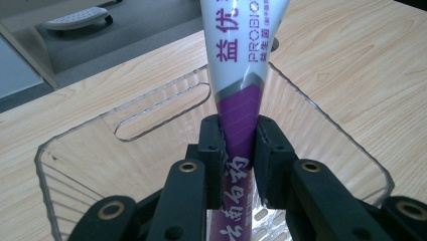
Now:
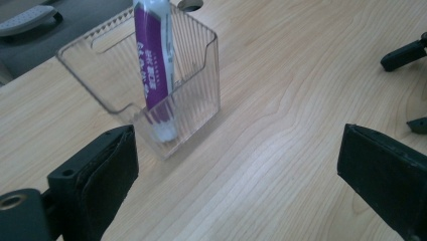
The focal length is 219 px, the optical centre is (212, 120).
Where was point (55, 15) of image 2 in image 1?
[107, 18]
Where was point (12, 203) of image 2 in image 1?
on the gripper
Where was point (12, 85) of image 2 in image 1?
[19, 111]
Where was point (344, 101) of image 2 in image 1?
out of view
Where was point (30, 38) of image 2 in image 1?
[79, 35]
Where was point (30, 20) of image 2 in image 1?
[83, 19]
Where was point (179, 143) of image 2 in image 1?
out of view
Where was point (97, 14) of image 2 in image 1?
[145, 22]
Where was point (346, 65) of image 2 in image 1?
out of view
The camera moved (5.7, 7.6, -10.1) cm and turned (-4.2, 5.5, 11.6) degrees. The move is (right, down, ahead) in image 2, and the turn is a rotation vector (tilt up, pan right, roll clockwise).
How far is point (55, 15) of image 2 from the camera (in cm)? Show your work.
Same point in image 1: (107, 18)
Lens distortion: small
Corrected for the turn = (107, 18) rotated by (4.2, -5.5, -11.6) degrees = (53, 19)
Shift in y = 19 - 15 = 4 px, too small to triangulate
Depth by eye ≈ 159.7 cm
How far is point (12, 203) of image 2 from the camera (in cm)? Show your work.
Same point in image 1: it moves with the camera, so can't triangulate
Depth by eye ≈ 5.4 cm
